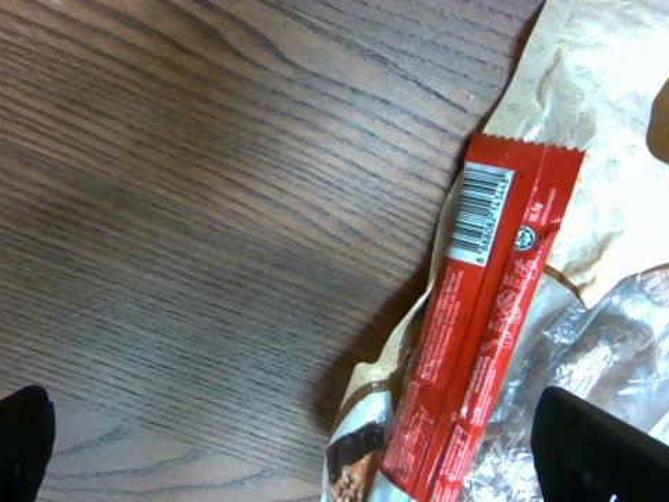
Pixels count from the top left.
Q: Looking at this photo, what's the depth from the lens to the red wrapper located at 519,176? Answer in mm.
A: 144 millimetres or so.
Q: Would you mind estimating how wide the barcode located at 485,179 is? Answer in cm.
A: Best guess: 1.3 centimetres.
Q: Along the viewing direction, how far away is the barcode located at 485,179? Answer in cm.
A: Estimated at 14.8 centimetres.
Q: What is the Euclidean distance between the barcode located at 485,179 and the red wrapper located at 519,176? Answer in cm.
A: Around 1.0 centimetres, point to point.
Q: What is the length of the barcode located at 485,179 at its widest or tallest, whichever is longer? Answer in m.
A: Around 0.032 metres long.
